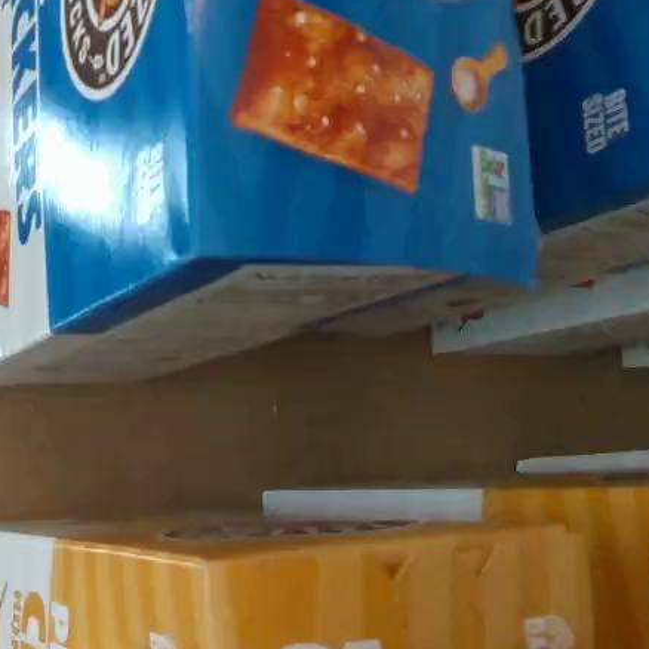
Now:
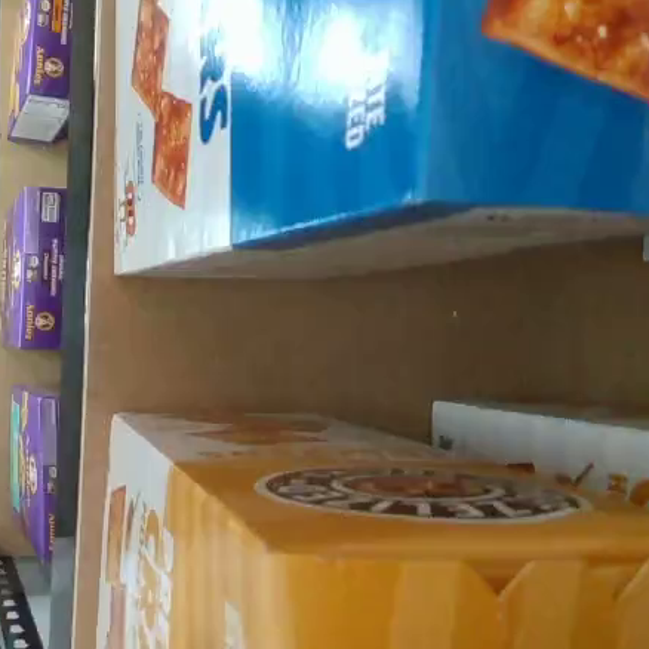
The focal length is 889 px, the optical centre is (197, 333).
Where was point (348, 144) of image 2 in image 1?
[139, 222]
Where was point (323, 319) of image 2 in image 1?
[154, 419]
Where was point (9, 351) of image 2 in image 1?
out of view
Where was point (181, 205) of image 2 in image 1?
[5, 304]
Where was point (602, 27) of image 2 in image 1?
[325, 117]
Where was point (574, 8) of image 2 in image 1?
[301, 103]
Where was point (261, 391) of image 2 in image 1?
[99, 493]
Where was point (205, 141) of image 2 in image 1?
[23, 242]
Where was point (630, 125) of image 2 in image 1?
[355, 193]
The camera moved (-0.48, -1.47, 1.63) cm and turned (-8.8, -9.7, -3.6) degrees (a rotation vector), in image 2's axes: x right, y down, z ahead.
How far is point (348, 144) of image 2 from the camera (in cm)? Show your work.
Match in image 1: (139, 222)
Lens distortion: small
With the camera's turn undone = (139, 222) rotated by (8.8, 9.7, 3.6) degrees = (302, 80)
Disparity in y = 80 - 144 = -64 px
Pixels from centre = 80 - 333 = -253 px
Depth = (focal length × move down - pixels from centre × move ahead) / disparity = (889 × (-1.47) - (-253) × 1.63) / (-64) = (-1306.83 - (-412.39)) / (-64) = -894.44 / (-64) = 14.0 cm
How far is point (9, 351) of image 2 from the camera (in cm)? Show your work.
Match in image 1: out of view, so can't triangulate
Depth ≈ 95.0 cm
